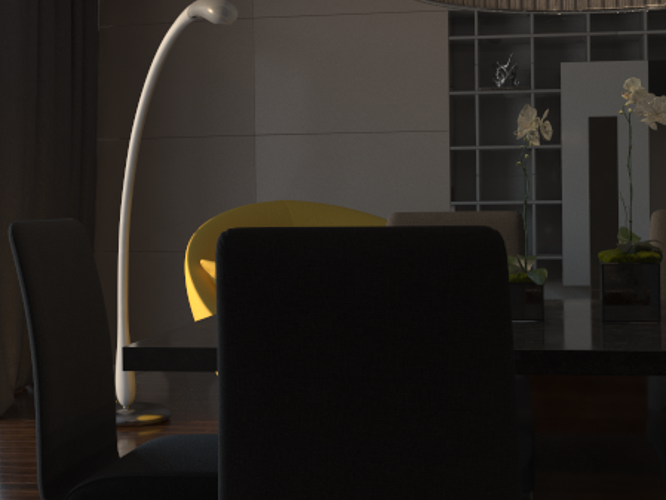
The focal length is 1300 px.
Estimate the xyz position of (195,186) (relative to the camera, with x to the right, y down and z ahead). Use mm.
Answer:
(-833, -388, 7885)

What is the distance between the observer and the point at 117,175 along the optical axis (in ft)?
26.4

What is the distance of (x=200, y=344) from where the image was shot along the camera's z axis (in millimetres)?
2178

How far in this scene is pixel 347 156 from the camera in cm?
767

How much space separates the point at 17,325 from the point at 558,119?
3447 mm

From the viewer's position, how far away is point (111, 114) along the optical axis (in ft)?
26.4

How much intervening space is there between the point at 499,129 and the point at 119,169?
2341mm

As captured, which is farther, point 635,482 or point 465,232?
point 635,482

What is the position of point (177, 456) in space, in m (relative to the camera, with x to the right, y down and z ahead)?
(-0.31, 0.41, 2.63)

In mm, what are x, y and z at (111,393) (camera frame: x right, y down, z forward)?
(-483, 313, 2863)

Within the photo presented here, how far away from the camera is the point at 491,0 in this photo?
2.76m

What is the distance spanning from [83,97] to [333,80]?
1.48m

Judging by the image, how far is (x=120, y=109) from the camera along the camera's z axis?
26.3 ft

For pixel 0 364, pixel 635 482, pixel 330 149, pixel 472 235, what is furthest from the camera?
pixel 330 149

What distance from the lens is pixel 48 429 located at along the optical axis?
2523 mm

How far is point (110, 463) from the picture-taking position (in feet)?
9.30

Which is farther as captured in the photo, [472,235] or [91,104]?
[91,104]

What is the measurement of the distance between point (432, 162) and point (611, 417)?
16.9 ft

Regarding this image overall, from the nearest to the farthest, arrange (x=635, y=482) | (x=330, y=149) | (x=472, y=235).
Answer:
(x=472, y=235) < (x=635, y=482) < (x=330, y=149)

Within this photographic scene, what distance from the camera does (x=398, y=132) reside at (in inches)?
300

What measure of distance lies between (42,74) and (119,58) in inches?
46.3

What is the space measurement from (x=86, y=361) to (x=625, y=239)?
112 cm

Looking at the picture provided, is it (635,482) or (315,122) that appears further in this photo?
(315,122)
